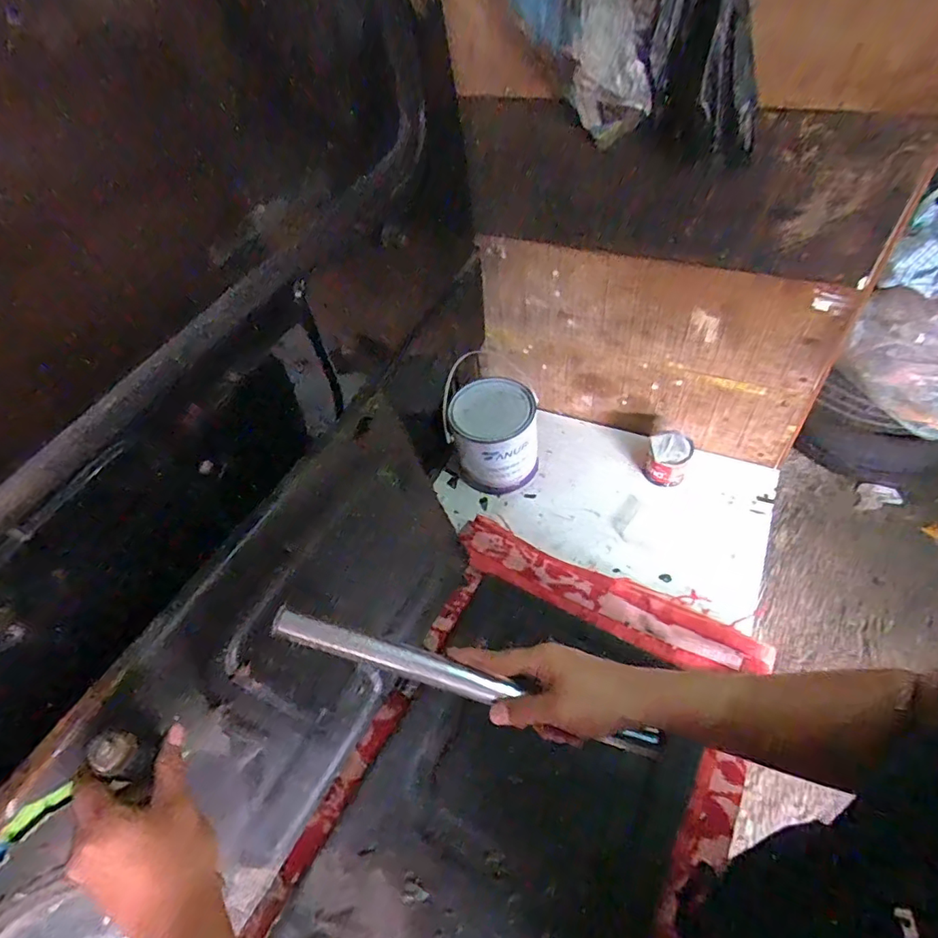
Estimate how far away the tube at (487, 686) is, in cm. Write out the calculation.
Edges: (273, 618), (662, 746)
Real size ~ 33.7 cm
Size in the image = sqrt((662 - 273)**2 + (746 - 618)**2) = 410 px
Focal length ~ 530 px
Depth = focal length * real size / size in the image = 530 * 33.7 / 410 = 43.6 cm
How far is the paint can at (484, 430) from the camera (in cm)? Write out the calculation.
Edges: (481, 349), (484, 492)
Real size ~ 25.6 cm
Size in the image = sqrt((484 - 481)**2 + (492 - 349)**2) = 143 px
Depth = focal length * real size / size in the image = 530 * 25.6 / 143 = 94.9 cm
